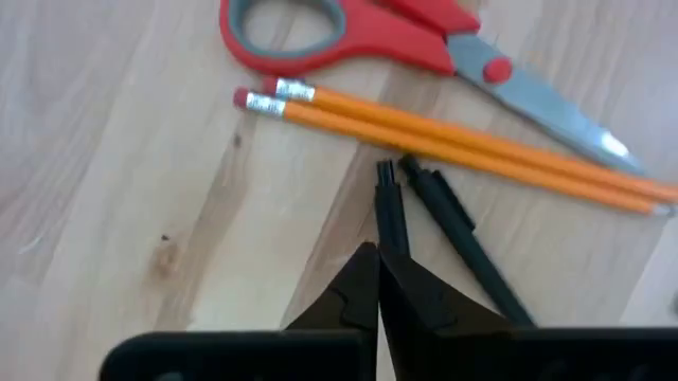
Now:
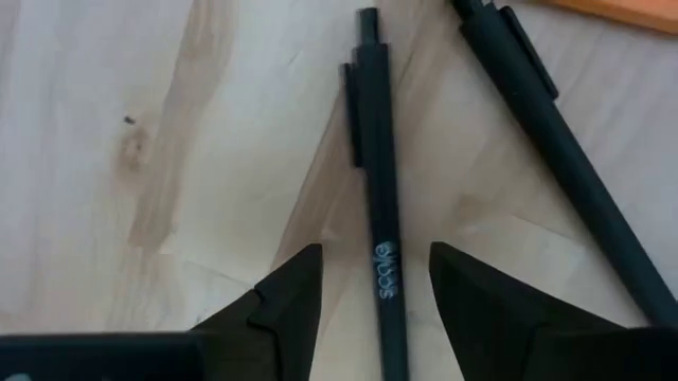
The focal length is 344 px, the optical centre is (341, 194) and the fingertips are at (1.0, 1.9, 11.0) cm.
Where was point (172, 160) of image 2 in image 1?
[196, 267]
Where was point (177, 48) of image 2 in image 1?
[208, 188]
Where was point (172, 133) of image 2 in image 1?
[198, 248]
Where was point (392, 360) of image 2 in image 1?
out of view
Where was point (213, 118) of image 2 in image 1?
[232, 236]
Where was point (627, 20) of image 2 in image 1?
[515, 177]
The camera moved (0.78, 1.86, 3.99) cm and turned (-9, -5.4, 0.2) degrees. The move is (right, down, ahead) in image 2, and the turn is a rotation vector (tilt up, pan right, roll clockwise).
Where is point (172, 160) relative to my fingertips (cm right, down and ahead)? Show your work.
Same point in image 1: (196, 267)
Lens distortion: small
Corrected for the turn = (196, 267) rotated by (9, 5.4, -0.2) degrees = (235, 211)
Shift in x = 235 − 172 = 63 px
Pixels from centre = 235 − 341 = -106 px
Depth = (focal length × move right − pixels from centre × move ahead) / shift = (344 × 0.78 − (-106) × 3.99) / 63 = (268.32 − (-422.94)) / 63 = 691.26 / 63 = 11.0 cm
Right of the camera = (x − centre x) × depth / focal length = (172 − 341) × 11.0 / 344 = -5.4 cm
Down from the camera = (y − centre y) × depth / focal length = (160 − 194) × 11.0 / 344 = -1.1 cm
Offset = (right, down, depth) − fingertips = (-5.4, -1.1, 11.0) − (1.0, 1.9, 11.0) = (-6.4, -3.0, 0.0) cm
Between the fingers? no
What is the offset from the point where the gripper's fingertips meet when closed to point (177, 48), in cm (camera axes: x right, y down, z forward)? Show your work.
Same point in image 1: (208, 188)
Lens distortion: small
Corrected for the turn = (208, 188) rotated by (9, 5.4, -0.2) degrees = (242, 135)
Shift in y = 135 − 48 = 87 px
Pixels from centre = 135 − 194 = -59 px
Depth = (focal length × move down − pixels from centre × move ahead) / shift = (344 × 1.86 − (-59) × 3.99) / 87 = (639.84 − (-235.41)) / 87 = 875.25 / 87 = 10.1 cm
Right of the camera = (x − centre x) × depth / focal length = (177 − 341) × 10.1 / 344 = -4.8 cm
Down from the camera = (y − centre y) × depth / focal length = (48 − 194) × 10.1 / 344 = -4.3 cm
Offset = (right, down, depth) − fingertips = (-4.8, -4.3, 10.1) − (1.0, 1.9, 11.0) = (-5.8, -6.2, -0.9) cm
Between the fingers? no
